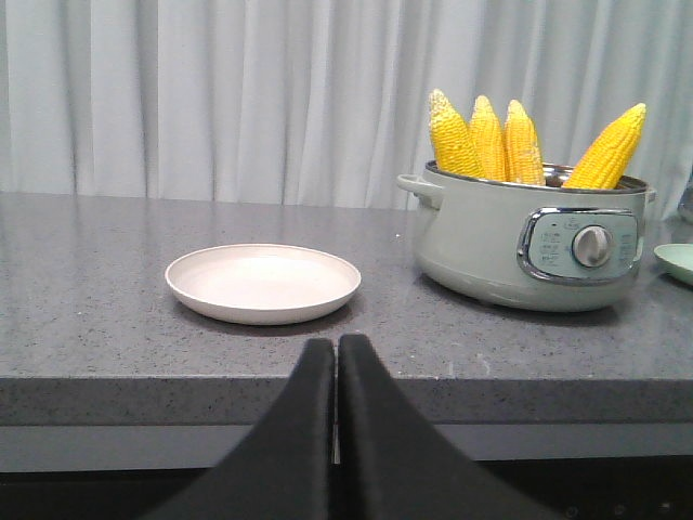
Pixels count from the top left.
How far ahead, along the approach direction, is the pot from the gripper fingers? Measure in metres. 0.363
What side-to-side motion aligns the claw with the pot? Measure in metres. right: 0.194
